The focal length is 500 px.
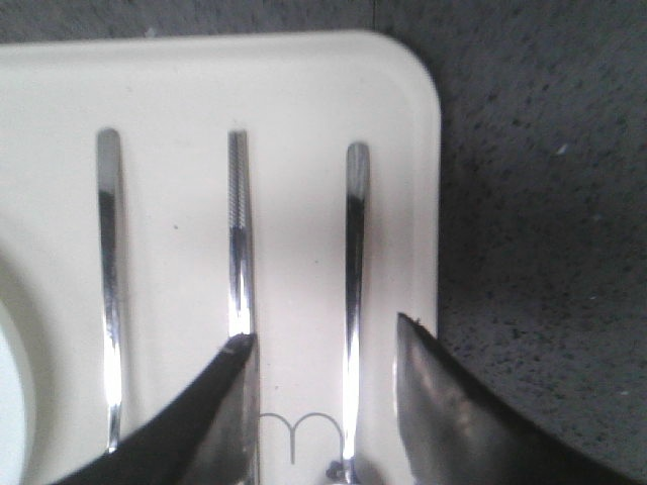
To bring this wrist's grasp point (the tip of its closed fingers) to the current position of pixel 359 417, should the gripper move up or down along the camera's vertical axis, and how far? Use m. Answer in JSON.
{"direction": "down", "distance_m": 0.051}

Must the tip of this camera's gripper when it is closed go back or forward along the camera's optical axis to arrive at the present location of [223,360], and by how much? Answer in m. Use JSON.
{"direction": "back", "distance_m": 0.019}

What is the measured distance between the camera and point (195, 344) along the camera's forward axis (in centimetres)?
22.4

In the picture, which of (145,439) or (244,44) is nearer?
(145,439)

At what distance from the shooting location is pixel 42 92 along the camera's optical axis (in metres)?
0.220

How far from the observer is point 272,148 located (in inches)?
8.48

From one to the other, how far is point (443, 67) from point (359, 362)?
0.132 metres

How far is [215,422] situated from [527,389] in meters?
0.180

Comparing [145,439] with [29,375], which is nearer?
[145,439]

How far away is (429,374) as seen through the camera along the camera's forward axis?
90mm

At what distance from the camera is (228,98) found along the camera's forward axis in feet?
0.703

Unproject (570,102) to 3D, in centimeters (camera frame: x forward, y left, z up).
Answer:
(20.8, -10.3, 5.3)

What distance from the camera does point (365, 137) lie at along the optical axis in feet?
0.695

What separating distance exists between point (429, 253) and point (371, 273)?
0.026 meters

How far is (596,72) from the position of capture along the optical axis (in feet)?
0.676

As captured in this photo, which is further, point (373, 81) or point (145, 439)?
point (373, 81)

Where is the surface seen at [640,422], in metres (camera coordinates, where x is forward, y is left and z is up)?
(0.215, -0.137, -0.082)

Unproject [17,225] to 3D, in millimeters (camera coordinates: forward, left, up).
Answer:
(226, 136, 2)

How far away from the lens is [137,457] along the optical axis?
2.68 inches

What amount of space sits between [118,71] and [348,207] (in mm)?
115

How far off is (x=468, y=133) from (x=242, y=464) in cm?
16.4

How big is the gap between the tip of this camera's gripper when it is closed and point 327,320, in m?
0.104

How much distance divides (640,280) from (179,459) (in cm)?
21.0

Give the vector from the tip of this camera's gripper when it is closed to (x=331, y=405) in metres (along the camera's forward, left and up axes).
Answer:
(0.106, -0.002, -0.046)

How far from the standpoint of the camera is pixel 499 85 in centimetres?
20.9
